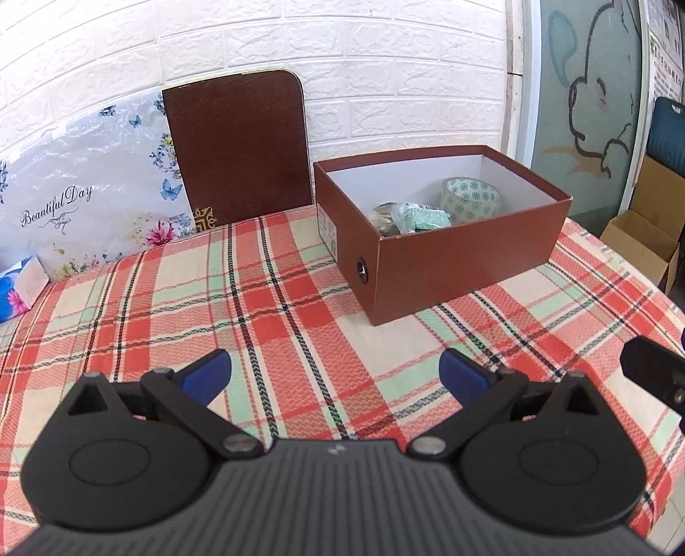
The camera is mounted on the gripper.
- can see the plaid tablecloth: YES.
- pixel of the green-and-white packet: (x=421, y=218)
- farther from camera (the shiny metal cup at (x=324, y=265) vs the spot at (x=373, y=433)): Can't see any shiny metal cup.
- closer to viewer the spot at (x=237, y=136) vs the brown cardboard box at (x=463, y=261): The brown cardboard box at (x=463, y=261).
